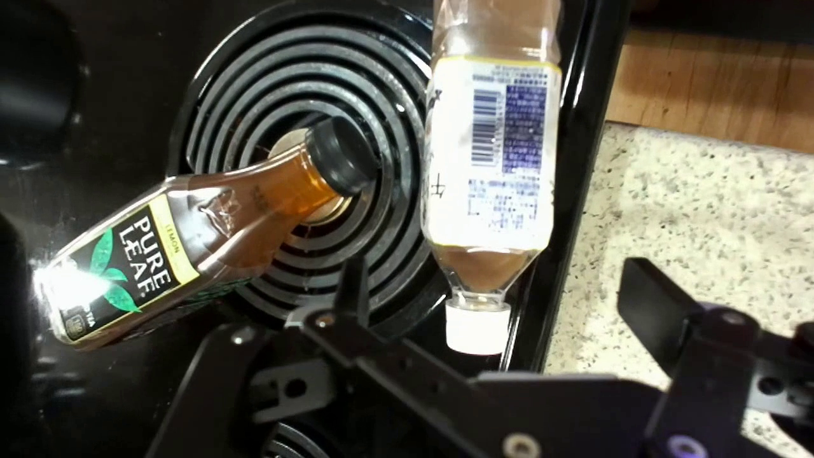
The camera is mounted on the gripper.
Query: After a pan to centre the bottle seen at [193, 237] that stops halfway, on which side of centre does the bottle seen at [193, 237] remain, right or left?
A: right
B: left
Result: B
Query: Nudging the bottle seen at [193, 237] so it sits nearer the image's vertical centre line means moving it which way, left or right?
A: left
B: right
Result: B
